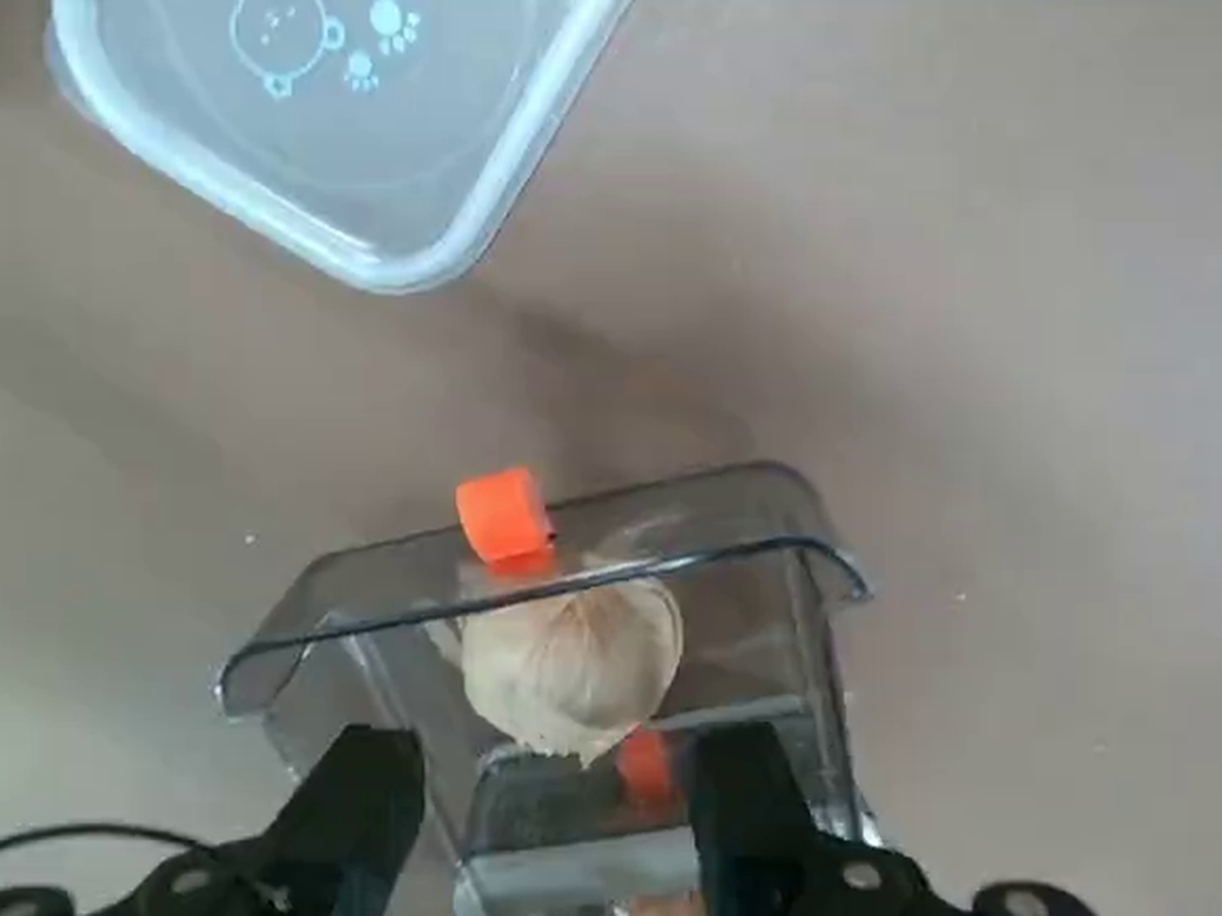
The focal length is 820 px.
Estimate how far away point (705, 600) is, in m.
0.261
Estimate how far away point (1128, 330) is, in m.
0.217
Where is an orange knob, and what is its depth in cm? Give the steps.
Location: (497, 511)
Edges: (493, 473), (515, 561)
Apparent span = sqrt((515 - 493)^2 + (561 - 473)^2) = 91 px
True span: about 1.9 cm
Distance from the camera = focal length * true span / apparent span = 820 * 1.9 / 91 = 17.1 cm
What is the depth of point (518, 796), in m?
0.269
